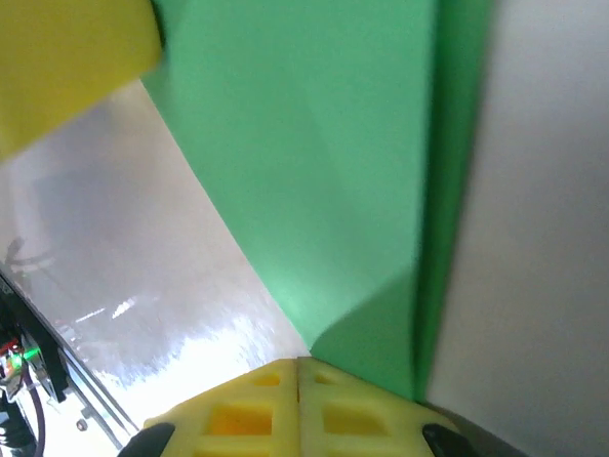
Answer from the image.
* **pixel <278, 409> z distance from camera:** 0.068 metres
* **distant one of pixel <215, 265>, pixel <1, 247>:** Pixel <1, 247>
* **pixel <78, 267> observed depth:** 0.184 metres
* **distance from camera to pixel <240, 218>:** 0.089 metres
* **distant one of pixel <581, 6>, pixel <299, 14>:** Pixel <299, 14>
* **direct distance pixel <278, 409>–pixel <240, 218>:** 0.040 metres
